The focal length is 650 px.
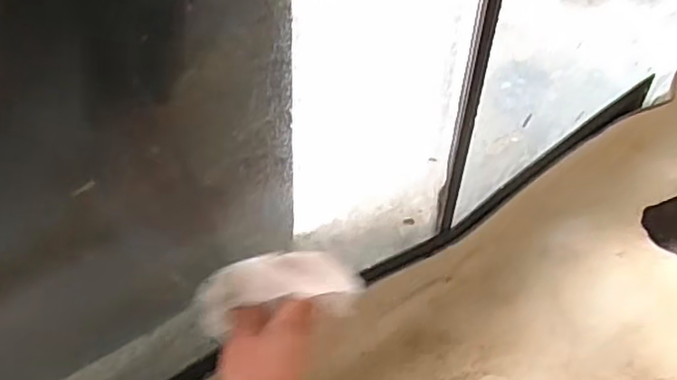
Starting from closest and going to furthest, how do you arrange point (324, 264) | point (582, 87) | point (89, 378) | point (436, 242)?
point (324, 264), point (436, 242), point (89, 378), point (582, 87)

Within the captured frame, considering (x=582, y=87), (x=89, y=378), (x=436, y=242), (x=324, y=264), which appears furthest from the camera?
(x=582, y=87)

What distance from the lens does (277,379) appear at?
1.515 feet

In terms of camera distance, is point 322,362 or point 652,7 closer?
point 322,362

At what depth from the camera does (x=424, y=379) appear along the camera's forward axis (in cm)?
72.3

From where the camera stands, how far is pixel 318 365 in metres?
0.73

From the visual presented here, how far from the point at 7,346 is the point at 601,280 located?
0.73m

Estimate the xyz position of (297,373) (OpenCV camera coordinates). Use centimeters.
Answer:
(-3.0, 13.3, 46.9)

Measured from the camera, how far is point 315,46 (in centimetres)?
98.8

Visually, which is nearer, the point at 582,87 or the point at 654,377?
the point at 654,377

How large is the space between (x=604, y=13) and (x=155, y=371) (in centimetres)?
81.2

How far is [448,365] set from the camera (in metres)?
0.73

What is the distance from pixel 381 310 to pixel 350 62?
1.328ft

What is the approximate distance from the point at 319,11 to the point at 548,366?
0.61 m

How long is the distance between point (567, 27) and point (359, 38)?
310 mm

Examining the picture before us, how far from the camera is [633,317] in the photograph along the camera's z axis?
2.430 ft

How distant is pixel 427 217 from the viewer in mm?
637

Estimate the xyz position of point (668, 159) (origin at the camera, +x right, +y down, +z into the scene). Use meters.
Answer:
(0.438, -0.040, 0.861)

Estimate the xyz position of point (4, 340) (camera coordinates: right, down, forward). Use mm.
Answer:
(-420, 190, 816)

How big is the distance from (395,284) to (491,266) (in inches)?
4.53

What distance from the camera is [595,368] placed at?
28.32 inches

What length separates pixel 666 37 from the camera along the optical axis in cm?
92.0
